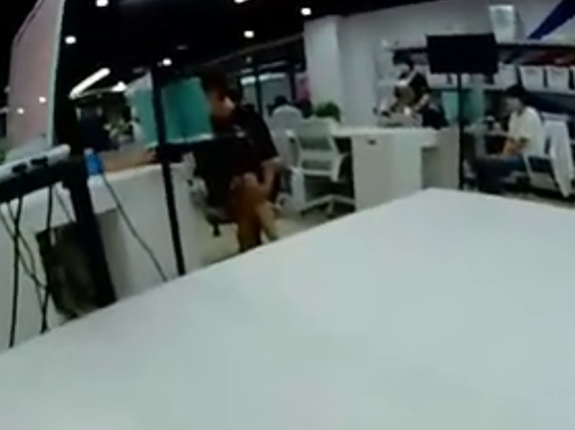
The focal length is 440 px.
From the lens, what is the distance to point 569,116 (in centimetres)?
407.7

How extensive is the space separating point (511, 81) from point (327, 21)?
254.2cm

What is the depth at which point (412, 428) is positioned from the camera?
226 mm

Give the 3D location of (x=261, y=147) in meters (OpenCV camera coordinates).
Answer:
(-0.129, -0.349, 2.248)

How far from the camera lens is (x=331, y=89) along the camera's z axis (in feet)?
18.909

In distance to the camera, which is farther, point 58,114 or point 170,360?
point 58,114

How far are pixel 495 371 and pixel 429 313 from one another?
10.2 cm

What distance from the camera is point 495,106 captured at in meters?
4.731

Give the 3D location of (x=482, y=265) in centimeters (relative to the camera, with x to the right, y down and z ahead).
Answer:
(22.8, 5.1, 47.4)

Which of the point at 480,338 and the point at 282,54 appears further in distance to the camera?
the point at 282,54

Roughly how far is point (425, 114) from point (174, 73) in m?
3.091

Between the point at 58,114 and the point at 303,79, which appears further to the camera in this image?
the point at 303,79

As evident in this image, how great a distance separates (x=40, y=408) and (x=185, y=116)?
5.012 feet

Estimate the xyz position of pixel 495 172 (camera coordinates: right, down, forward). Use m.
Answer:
(1.940, -0.470, 3.809)

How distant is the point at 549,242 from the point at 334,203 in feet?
10.898

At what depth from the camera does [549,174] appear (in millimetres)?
3543

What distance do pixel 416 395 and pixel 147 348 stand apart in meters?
0.223

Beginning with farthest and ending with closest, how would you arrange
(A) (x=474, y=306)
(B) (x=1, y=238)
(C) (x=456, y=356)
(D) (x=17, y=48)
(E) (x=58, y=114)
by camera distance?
(B) (x=1, y=238) > (D) (x=17, y=48) > (E) (x=58, y=114) > (A) (x=474, y=306) > (C) (x=456, y=356)

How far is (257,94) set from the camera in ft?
18.517

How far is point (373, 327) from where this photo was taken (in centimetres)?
35.4

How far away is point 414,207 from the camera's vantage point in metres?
0.777

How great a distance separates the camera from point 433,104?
4.297 metres

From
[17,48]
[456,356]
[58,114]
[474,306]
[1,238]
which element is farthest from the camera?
[1,238]
